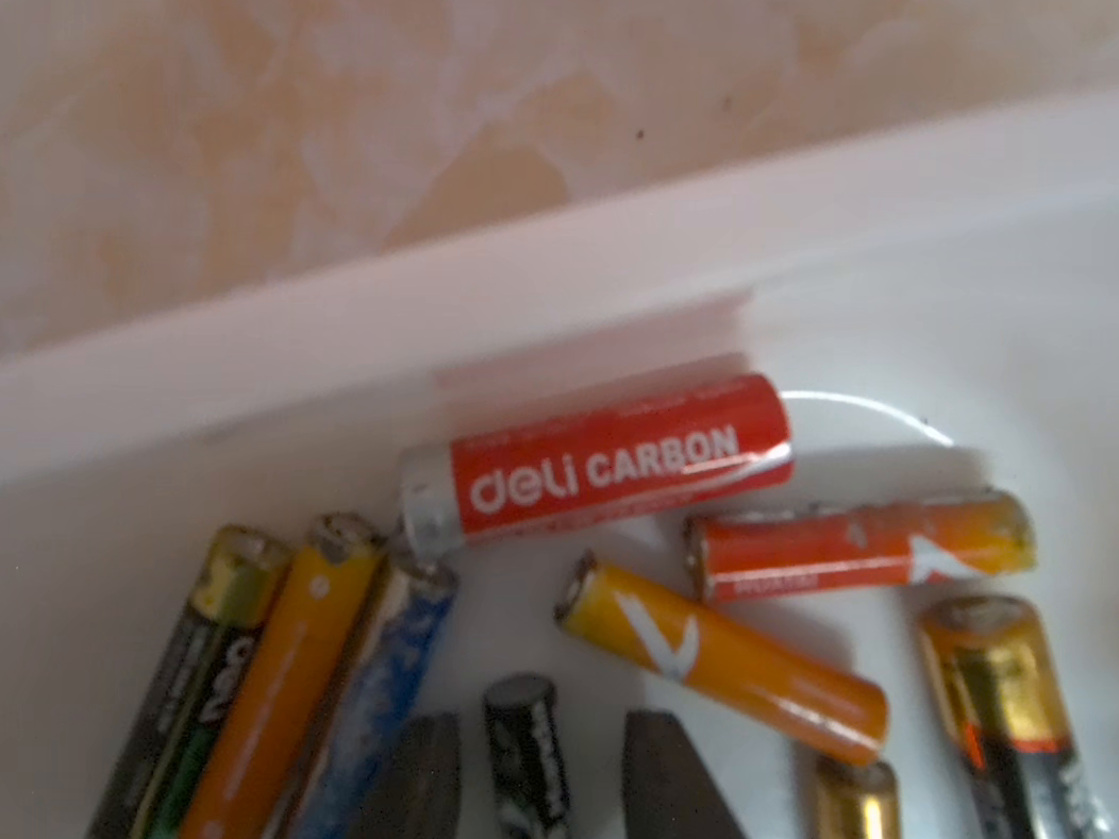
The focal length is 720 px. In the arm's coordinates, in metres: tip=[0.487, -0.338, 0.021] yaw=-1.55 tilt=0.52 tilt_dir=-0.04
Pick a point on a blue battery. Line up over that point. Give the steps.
Blue battery: at (389, 654)
Where the gripper would land: (538, 752)
Error right in the picture ≈ -0.020 m
Error up in the picture ≈ 0.013 m
Picture right, in the arm's axes = (cos(yaw), sin(yaw)) = (cos(-1.55), sin(-1.55)) = (0.021, -1.000)
Picture up, in the arm's axes = (-sin(yaw), cos(yaw)) = (1.000, 0.021)
Move = error right * picture right + error up * picture up = -0.020 * (0.021, -1.000) + 0.013 * (1.000, 0.021) = (0.013, 0.020) m
New position = tip + move = (0.487, -0.338) + (0.013, 0.020) = (0.500, -0.318) m
Length of the move = sqrt(0.013^2 + 0.020^2) = 0.024 m
Lined up already (within 0.02 m)? 0.024 >= 0.02, so no
